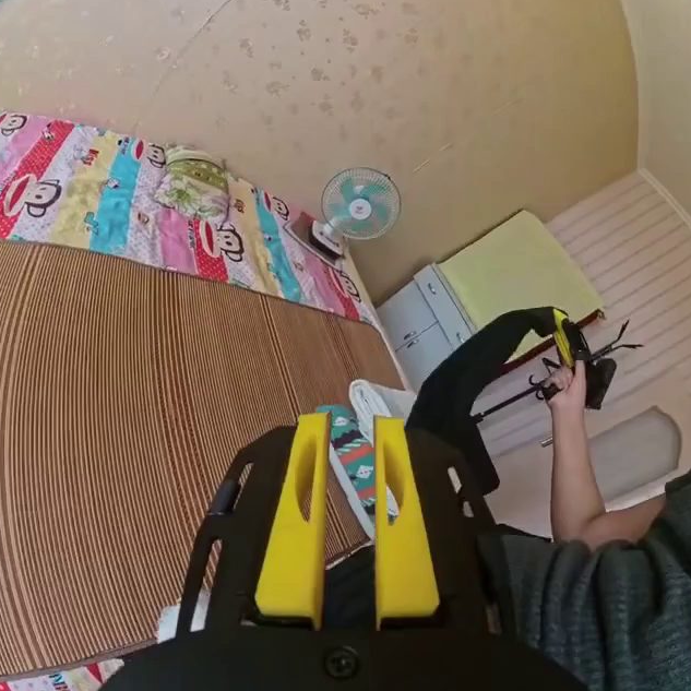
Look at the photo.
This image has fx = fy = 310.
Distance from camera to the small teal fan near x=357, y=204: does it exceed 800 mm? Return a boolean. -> True
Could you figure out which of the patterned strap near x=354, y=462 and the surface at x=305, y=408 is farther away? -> The surface at x=305, y=408
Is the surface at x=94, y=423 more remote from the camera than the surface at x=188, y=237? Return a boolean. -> False
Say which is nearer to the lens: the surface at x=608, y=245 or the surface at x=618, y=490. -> The surface at x=618, y=490
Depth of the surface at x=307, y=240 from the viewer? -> 1417 mm
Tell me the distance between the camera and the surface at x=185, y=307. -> 721 mm
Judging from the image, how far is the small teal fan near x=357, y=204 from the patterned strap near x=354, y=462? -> 1130 mm
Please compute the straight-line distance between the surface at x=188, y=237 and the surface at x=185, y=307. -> 295 mm
